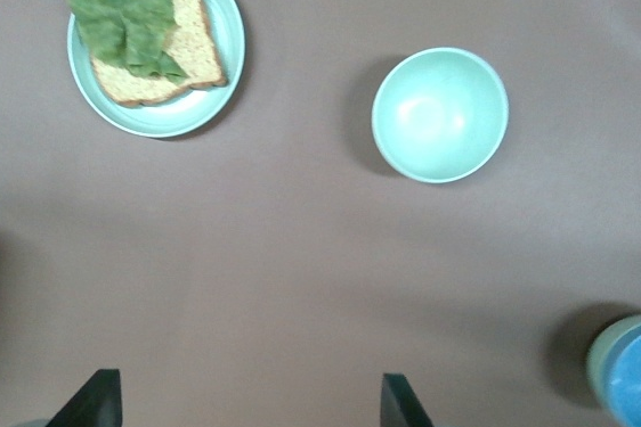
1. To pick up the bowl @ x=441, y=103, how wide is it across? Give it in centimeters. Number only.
14
